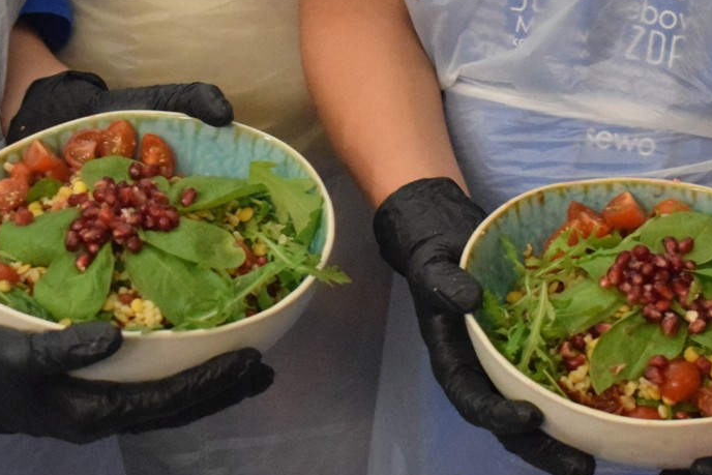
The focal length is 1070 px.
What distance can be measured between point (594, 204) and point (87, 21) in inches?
21.7

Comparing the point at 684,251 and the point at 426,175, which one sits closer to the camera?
the point at 684,251

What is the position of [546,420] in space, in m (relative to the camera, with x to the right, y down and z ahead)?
(0.13, 0.12, 0.71)

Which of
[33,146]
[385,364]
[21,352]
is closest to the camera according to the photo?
[21,352]

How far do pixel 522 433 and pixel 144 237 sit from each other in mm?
300

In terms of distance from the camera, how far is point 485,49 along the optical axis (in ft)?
3.00

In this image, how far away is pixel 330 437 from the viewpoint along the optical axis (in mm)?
1265

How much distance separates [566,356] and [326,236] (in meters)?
0.20

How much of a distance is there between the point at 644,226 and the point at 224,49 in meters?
0.49

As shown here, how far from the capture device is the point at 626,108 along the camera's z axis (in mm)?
881

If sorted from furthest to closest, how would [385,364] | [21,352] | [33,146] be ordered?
[385,364] > [33,146] > [21,352]

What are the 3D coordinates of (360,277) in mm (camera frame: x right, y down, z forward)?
(5, 45, 1210)

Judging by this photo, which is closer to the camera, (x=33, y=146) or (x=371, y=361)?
(x=33, y=146)

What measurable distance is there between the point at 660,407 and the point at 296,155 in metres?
0.35

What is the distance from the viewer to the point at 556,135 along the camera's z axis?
903 mm

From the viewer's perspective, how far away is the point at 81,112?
970mm

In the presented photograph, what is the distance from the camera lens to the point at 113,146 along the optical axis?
0.88 meters

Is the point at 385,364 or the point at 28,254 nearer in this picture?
the point at 28,254

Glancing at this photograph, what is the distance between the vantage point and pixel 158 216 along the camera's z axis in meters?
0.78

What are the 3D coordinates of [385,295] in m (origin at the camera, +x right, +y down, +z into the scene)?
(0.03, 0.07, 1.24)

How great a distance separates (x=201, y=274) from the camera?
77cm

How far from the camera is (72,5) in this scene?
109cm

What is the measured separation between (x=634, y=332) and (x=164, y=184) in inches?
14.7
